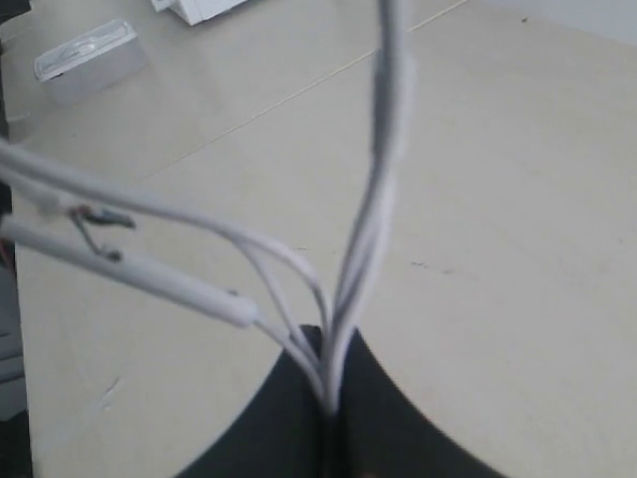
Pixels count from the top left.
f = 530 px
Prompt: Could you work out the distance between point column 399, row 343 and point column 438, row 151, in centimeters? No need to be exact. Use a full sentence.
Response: The 3D distance between point column 399, row 343 and point column 438, row 151 comes to 23 centimeters.

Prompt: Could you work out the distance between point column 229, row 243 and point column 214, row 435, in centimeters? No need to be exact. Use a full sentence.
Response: The 3D distance between point column 229, row 243 and point column 214, row 435 comes to 20 centimeters.

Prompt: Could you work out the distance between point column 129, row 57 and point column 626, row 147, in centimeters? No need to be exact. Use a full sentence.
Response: The 3D distance between point column 129, row 57 and point column 626, row 147 comes to 80 centimeters.

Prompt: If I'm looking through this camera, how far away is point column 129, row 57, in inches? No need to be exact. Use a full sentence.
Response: Measured from the camera, point column 129, row 57 is 37 inches away.

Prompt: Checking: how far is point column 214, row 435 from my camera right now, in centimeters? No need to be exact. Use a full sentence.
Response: In camera coordinates, point column 214, row 435 has a depth of 40 centimeters.

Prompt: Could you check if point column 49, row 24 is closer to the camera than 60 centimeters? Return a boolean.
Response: false

